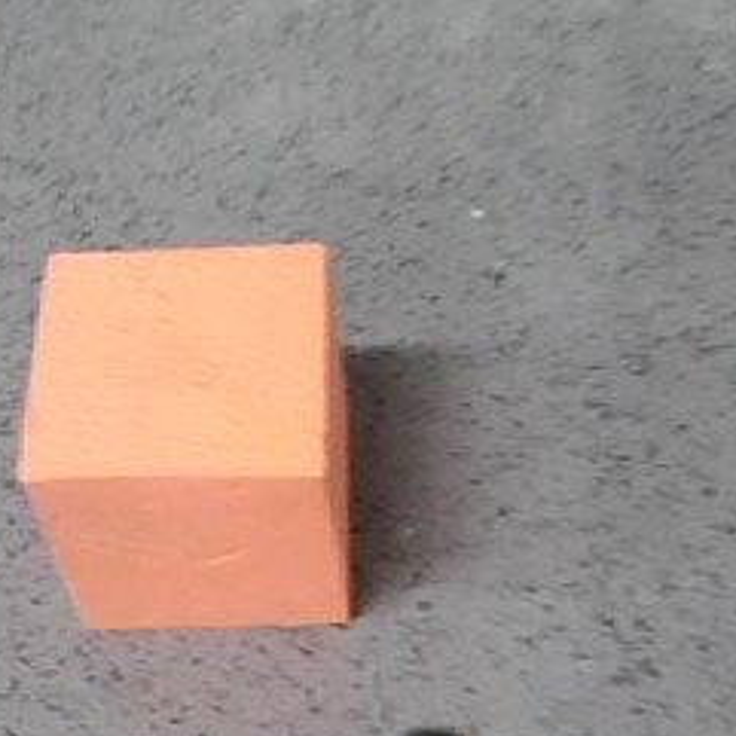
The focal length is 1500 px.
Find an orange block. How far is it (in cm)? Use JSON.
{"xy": [181, 465], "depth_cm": 28.9}
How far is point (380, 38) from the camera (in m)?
0.448
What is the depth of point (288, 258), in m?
0.320
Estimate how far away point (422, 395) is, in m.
0.372
